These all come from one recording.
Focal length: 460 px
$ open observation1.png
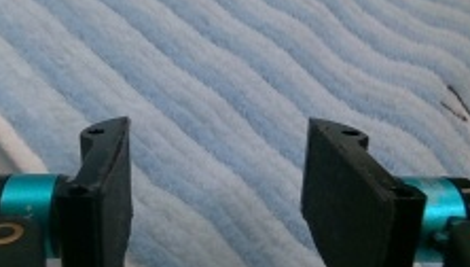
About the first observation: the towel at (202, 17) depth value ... 6.8 inches
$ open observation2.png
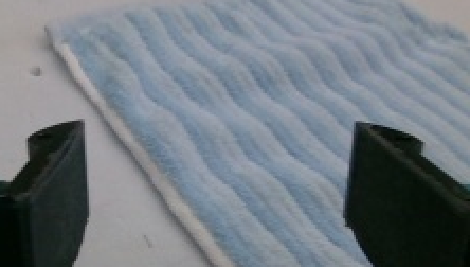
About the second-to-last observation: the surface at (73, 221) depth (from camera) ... 2.7 inches
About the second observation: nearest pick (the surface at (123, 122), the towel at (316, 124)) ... The surface at (123, 122)
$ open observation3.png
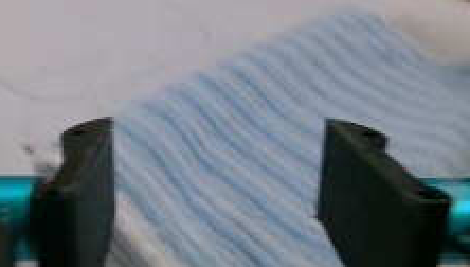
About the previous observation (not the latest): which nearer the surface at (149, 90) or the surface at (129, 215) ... The surface at (129, 215)
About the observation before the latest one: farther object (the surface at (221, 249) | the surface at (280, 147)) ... The surface at (280, 147)
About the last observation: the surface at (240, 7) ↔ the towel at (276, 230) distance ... 8.8 inches
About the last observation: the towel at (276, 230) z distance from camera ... 6.8 inches
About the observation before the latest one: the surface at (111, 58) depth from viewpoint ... 8.9 inches
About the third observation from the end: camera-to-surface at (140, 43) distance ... 6.1 inches
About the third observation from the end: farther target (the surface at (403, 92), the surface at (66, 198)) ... The surface at (403, 92)
